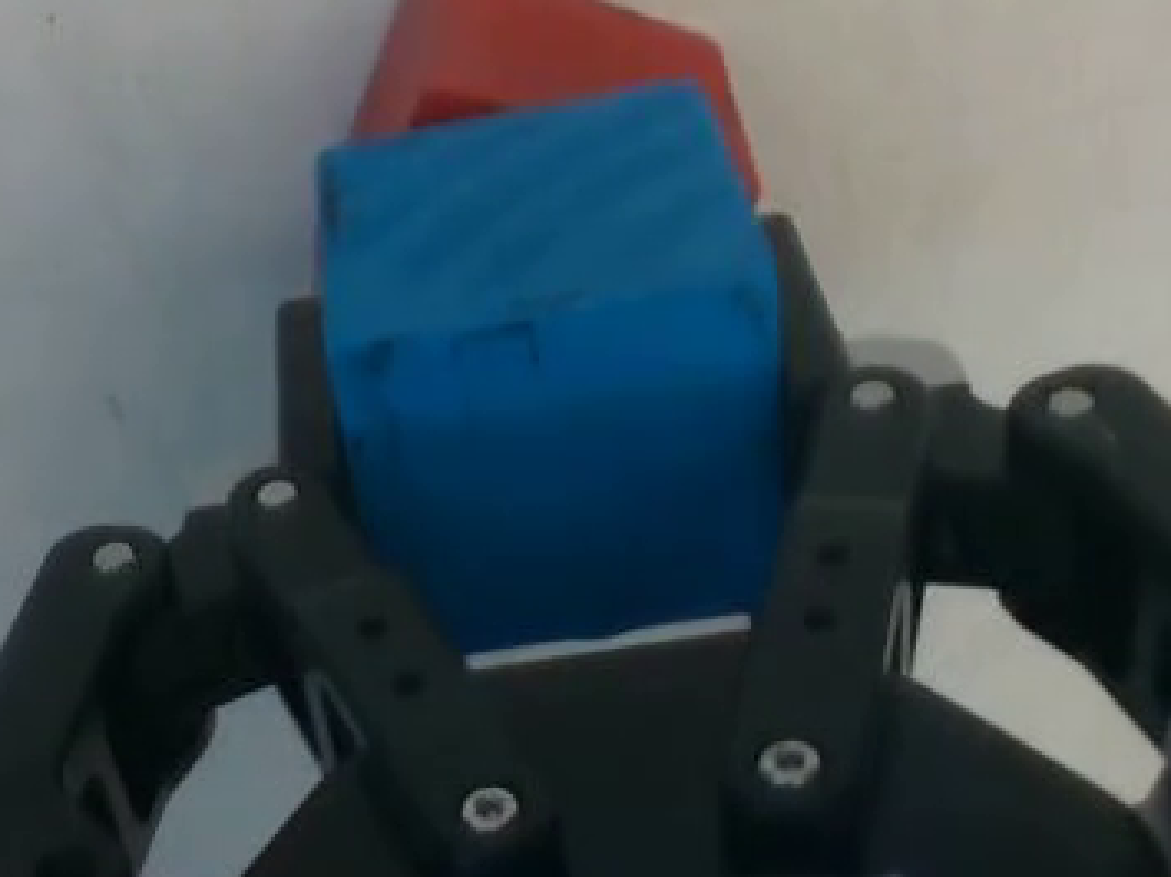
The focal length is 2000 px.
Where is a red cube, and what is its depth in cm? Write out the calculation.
Pixel: (517, 47)
Opposite edges: (385, 38), (731, 91)
Size in the image = √((731 − 385)² + (91 − 38)²) = 350 px
True size ≈ 5.1 cm
Depth = focal length × true size ÷ size in the image = 2000 × 5.1 ÷ 350 = 29.1 cm
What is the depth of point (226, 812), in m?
0.419
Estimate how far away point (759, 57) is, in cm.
31.2
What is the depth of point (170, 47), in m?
0.313
